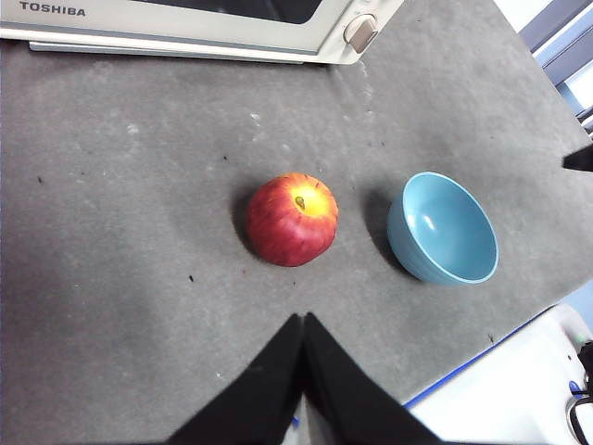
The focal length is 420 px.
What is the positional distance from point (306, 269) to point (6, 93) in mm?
270

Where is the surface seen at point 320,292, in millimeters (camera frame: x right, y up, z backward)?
(15, -61, -370)

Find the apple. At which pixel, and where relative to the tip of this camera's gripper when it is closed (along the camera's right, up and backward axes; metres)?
(291, 221), offset (-0.010, 0.031, -0.193)

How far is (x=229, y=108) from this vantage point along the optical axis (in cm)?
41.9

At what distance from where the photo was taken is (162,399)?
27.1 centimetres

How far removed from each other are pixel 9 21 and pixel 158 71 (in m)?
0.123

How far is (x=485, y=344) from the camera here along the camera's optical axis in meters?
0.443

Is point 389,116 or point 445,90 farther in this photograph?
point 445,90

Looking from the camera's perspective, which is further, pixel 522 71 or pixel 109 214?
pixel 522 71

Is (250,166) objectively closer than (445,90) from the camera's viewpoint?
Yes

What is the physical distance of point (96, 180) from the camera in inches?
12.50

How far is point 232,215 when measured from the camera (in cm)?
36.2

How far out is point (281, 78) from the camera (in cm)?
48.0

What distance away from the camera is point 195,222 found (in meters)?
0.342

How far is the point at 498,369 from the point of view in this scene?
434 mm

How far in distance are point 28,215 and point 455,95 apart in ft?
2.020

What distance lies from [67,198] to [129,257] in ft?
0.196

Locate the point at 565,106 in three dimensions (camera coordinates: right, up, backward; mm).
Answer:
(567, 253, -913)

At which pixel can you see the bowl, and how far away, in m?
(443, 227), 0.473 m
